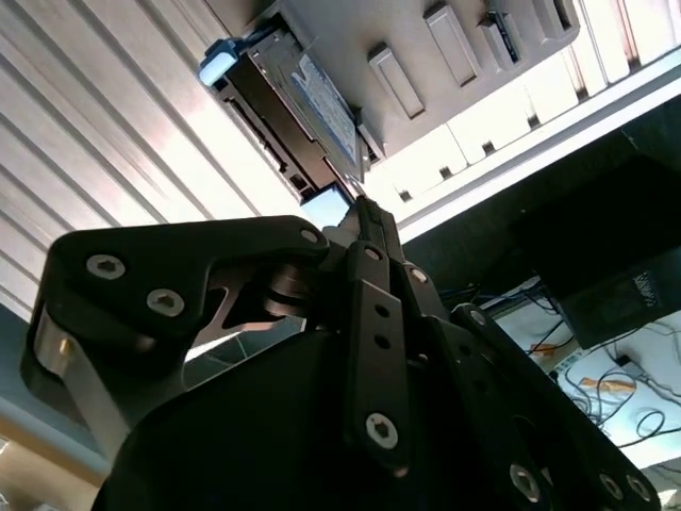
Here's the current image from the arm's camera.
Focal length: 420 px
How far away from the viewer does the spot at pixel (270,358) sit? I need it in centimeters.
approximately 7.8 centimeters
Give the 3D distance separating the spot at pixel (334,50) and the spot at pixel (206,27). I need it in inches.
approximately 3.7 inches
